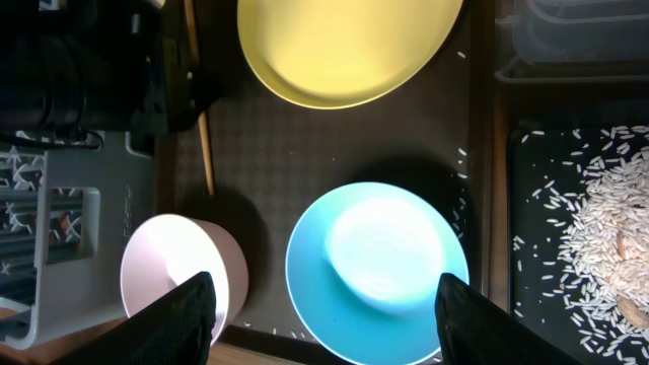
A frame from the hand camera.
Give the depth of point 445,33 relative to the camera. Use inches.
8.9 inches.

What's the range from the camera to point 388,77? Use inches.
Depth: 9.9 inches.

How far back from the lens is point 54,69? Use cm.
Somewhere near 17.7 centimeters.

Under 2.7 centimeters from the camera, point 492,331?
Nope.

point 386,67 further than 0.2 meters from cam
Yep.

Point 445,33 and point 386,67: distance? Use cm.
It's about 4.7 centimeters.

